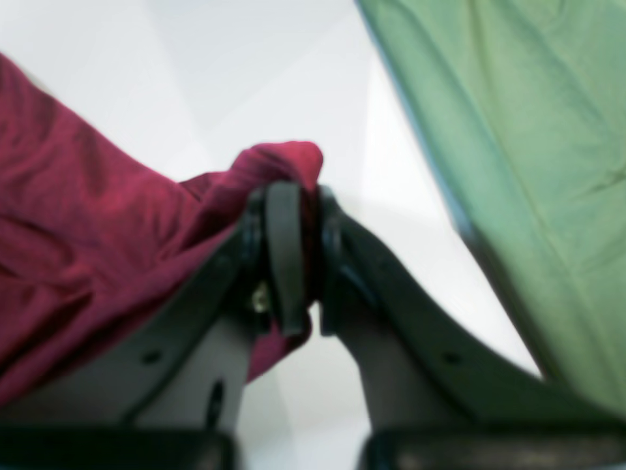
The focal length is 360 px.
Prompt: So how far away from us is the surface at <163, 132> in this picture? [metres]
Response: ~0.275 metres

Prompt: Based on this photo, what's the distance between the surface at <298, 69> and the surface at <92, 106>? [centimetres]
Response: ~16.7 centimetres

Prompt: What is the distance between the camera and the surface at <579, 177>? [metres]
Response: ~0.276 metres

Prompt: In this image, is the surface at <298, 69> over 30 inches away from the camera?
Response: no

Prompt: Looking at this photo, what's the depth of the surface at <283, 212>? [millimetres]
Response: ~98 millimetres

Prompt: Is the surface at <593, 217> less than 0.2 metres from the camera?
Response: no

